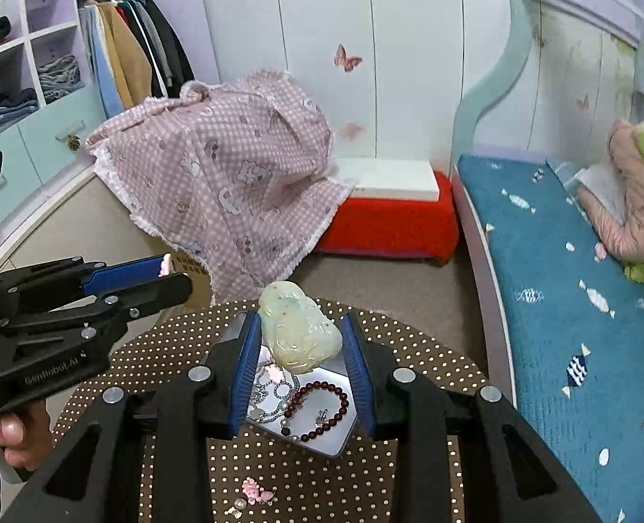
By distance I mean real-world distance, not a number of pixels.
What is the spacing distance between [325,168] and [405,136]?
0.447 metres

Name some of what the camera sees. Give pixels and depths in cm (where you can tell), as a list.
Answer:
- dark red bead bracelet [324, 405]
- pale green carved pendant [301, 334]: 11.9 cm
- round desk [419, 350]: 30.4 cm

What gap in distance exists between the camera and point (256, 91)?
911 mm

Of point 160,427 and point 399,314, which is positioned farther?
point 399,314

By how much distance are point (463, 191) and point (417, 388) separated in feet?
4.019

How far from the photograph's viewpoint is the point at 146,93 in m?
0.858

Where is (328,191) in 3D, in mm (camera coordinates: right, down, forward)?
(27, -288, 1186)

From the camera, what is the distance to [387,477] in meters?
0.209

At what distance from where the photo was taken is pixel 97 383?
10.97 inches

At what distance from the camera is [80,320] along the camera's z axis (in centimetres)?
9.4

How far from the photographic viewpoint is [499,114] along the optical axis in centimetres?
105.2

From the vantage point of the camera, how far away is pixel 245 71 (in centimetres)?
114.8

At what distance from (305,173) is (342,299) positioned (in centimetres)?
54.8

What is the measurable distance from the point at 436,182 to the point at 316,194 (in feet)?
1.690

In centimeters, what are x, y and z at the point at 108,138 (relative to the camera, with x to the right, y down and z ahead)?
(-72.9, -41.8, 74.8)

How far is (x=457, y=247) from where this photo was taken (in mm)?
1407

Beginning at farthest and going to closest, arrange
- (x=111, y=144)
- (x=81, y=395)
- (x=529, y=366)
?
(x=111, y=144)
(x=529, y=366)
(x=81, y=395)

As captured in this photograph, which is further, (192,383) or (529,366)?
(529,366)
